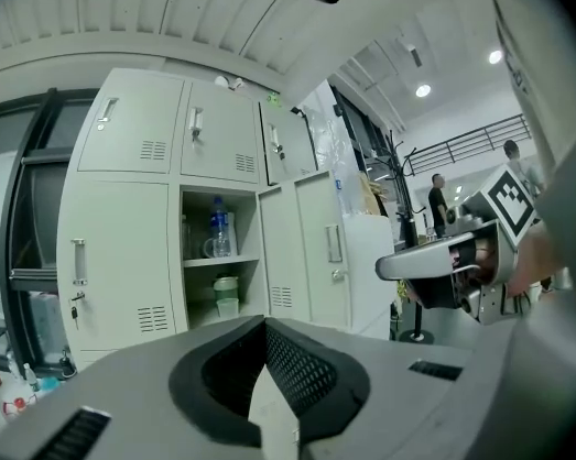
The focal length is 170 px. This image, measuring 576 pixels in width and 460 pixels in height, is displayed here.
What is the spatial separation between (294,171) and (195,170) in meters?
0.386

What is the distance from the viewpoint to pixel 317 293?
432 millimetres

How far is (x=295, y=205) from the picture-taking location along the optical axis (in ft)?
1.537

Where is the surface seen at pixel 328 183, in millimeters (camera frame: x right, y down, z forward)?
(109, -124, 432)

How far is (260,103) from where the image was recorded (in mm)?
623

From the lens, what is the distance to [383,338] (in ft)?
2.783

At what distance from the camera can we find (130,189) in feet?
0.990

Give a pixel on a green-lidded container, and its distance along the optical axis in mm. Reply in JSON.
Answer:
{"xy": [227, 285], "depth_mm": 517}

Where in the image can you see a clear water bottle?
[219,225]

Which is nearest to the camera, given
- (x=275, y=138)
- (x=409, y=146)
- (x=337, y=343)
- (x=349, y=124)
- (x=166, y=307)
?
(x=337, y=343)

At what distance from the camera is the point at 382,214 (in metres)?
1.578

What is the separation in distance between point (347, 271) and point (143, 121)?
0.705 meters

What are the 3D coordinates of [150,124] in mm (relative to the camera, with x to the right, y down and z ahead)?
(-394, -317, 343)

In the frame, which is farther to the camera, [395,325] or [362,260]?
[395,325]

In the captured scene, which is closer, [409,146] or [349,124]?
[349,124]

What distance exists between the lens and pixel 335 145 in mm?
935

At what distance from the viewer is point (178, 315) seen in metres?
0.333

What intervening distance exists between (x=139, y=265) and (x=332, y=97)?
10.550 ft

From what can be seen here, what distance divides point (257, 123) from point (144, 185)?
48.2cm
